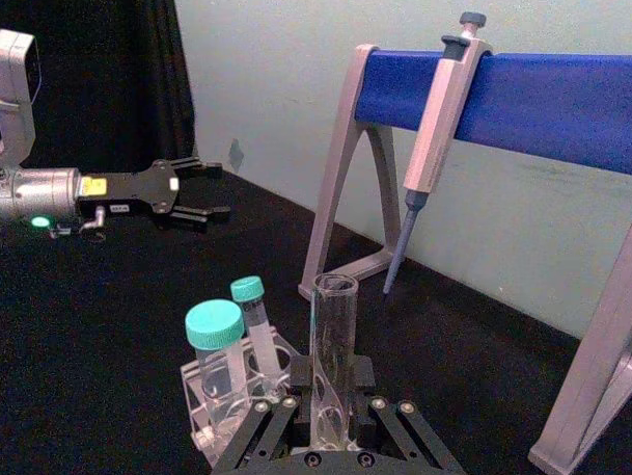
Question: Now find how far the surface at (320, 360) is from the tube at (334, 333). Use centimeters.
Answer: 1.2 cm

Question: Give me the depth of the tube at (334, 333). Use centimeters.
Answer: 14.1 cm

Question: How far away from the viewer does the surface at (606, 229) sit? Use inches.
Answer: 15.0 in

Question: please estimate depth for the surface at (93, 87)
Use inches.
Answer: 35.1 in

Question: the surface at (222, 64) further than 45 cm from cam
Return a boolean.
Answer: true

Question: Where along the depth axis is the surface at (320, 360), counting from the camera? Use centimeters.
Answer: 14.4 cm

